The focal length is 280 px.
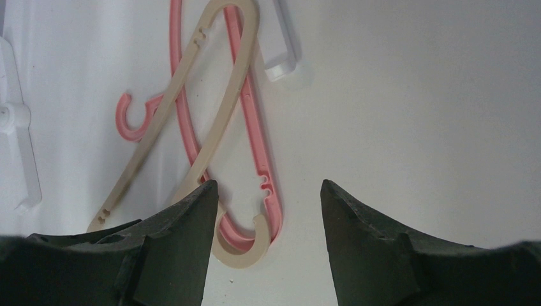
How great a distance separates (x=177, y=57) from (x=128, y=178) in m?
0.179

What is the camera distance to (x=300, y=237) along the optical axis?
0.276m

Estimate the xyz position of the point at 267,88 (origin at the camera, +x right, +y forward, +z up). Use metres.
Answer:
(-0.006, 0.302, 0.070)

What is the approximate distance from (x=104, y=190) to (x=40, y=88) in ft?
0.875

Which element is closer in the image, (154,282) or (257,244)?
(154,282)

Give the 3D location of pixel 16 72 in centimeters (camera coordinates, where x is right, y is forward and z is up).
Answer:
(-50.4, 53.5, 15.7)

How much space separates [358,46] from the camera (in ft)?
0.870

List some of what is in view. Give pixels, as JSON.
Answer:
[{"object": "beige hanger", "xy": [228, 106]}]

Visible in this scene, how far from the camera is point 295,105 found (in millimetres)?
287

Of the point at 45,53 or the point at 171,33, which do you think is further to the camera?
the point at 45,53

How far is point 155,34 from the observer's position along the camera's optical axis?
0.383 meters

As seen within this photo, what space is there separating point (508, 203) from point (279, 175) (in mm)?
193

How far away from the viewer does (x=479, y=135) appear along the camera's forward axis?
22.0cm

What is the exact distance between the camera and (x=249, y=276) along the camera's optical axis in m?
0.295

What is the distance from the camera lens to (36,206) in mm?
472

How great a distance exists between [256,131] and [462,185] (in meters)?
0.195

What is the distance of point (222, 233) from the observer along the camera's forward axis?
1.012ft

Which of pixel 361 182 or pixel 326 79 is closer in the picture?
pixel 361 182
